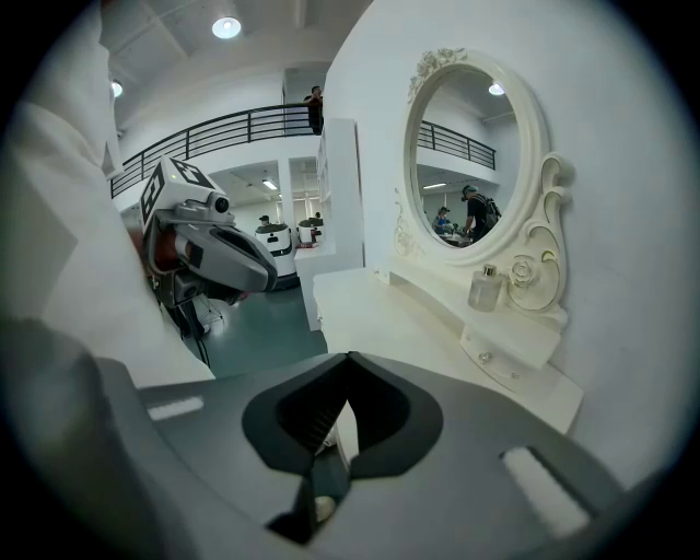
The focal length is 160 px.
- farther from lens, the point at <282, 179> or the point at <494, 257>: the point at <282, 179>
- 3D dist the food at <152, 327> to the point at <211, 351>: no food in view
- range to the point at <291, 132>: 3008mm
- bottle pixel: <485, 288>
